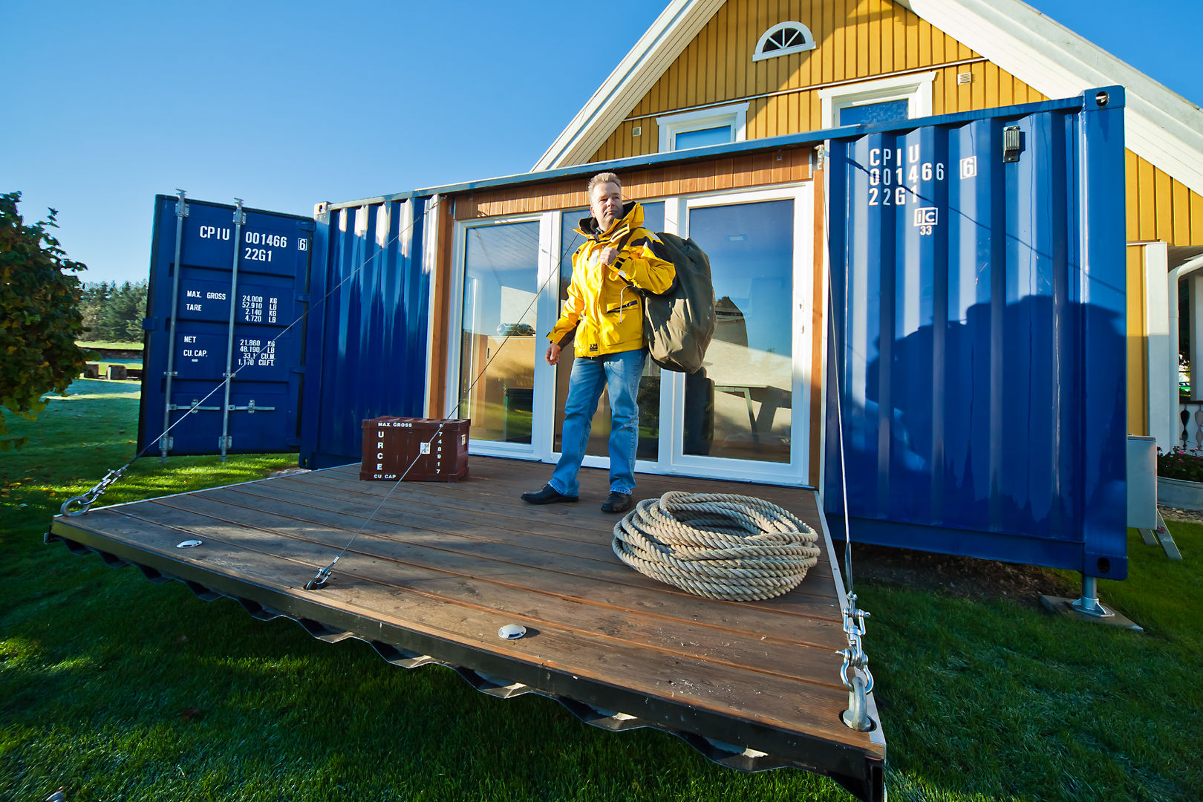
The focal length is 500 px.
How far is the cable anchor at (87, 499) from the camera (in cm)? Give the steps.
Opposite edges: (60, 512), (129, 465)
True span ≈ 36.8 cm
Span in the image = sqrt((129 - 60)^2 + (512 - 465)^2) = 83 px
Depth = focal length * true span / span in the image = 500 * 36.8 / 83 = 221.7 cm
